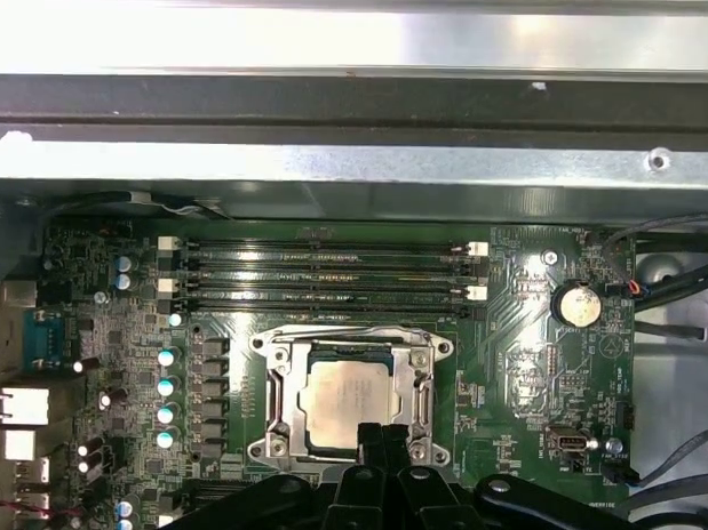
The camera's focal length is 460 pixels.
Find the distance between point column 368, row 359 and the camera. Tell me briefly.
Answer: Around 22 centimeters.
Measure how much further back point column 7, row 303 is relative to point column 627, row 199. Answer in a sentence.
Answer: It's 5 centimeters deeper.
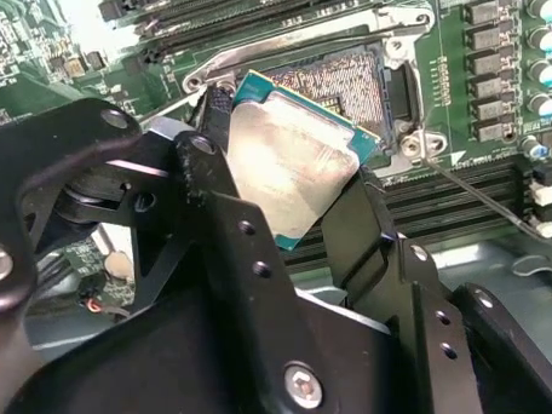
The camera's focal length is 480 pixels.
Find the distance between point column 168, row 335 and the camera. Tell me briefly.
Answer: Around 7 centimeters.
